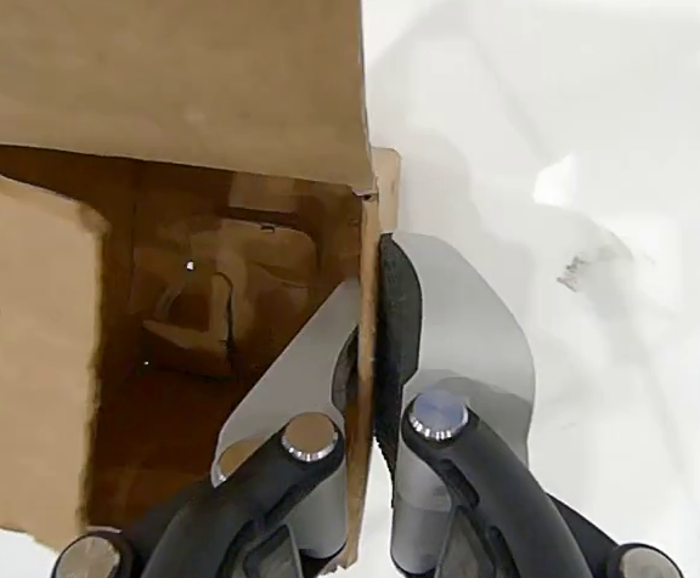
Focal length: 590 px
I want to know how far the surface at 686,302 is from the surface at 48,560.
a. 0.48 meters
b. 1.17 meters
c. 0.31 meters
d. 0.75 meters

c

I want to know how far the surface at 513,463 is from the surface at 582,319.
a. 0.10 meters
b. 0.05 meters
c. 0.20 meters

a

I want to know how far the surface at 633,37 is from the surface at 624,319.
a. 0.03 meters
b. 0.13 meters
c. 0.05 meters
d. 0.08 meters

d

The surface at 633,37 vs the surface at 582,319: is the first one farther from the camera?
a. No
b. Yes

a

